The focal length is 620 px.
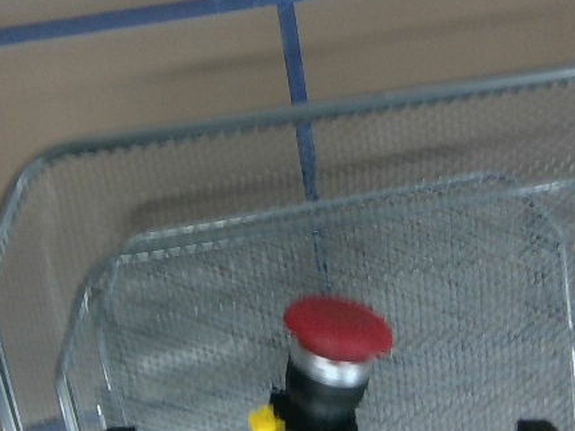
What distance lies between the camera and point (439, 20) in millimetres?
370

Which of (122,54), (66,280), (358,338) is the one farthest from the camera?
(66,280)

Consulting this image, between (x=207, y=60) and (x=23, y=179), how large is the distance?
17.9cm

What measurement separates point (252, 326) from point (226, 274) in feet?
0.116

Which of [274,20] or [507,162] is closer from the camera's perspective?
[274,20]

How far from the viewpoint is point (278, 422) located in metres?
0.304

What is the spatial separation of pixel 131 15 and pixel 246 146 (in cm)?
10.0

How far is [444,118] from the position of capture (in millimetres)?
382

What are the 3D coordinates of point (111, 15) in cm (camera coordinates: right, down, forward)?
(-10.1, -11.5, 35.5)

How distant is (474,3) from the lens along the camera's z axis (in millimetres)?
370

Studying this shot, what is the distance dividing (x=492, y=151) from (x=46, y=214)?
0.911 feet

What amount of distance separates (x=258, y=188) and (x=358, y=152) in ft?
0.215

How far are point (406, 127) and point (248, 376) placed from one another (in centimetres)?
18.0

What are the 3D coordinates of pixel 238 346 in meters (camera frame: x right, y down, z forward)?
(-0.030, 0.079, 0.375)

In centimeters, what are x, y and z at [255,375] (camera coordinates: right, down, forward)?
(-2.0, 9.7, 37.8)

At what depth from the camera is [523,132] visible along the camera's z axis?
15.27 inches

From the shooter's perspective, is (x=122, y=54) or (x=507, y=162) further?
(x=507, y=162)

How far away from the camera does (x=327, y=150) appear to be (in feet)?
1.248

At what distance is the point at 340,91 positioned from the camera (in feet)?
1.227

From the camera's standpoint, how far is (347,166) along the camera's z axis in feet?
1.257

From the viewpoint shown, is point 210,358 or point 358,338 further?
point 210,358

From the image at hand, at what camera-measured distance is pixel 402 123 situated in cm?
38.1

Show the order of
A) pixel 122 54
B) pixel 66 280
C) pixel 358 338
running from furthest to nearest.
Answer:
pixel 66 280 → pixel 122 54 → pixel 358 338
